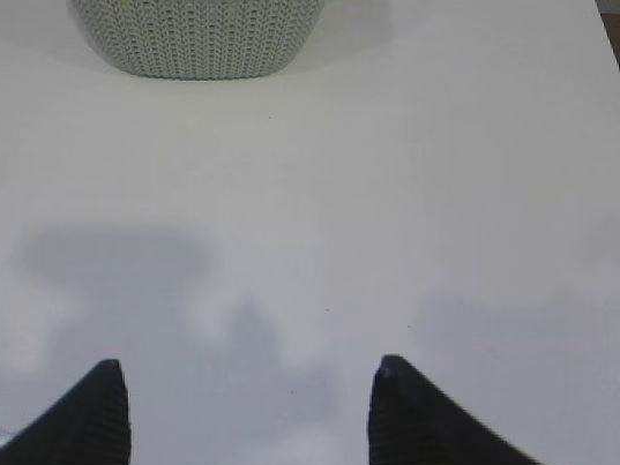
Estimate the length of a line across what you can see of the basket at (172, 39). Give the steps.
Actual span ≈ 12.0 cm
Opposite edges: (94, 39), (305, 39)
Span in pixels = 305 - 94 = 211 px
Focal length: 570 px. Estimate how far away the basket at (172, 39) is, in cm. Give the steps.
Distance = focal length × actual span / span in pixels = 570 × 12.0 / 211 = 32.4 cm
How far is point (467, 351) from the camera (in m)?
0.291
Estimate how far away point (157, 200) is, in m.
0.315
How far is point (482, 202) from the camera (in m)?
0.326
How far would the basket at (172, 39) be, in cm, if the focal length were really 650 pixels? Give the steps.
Distance = focal length × actual span / span in pixels = 650 × 12.0 / 211 = 37.0 cm
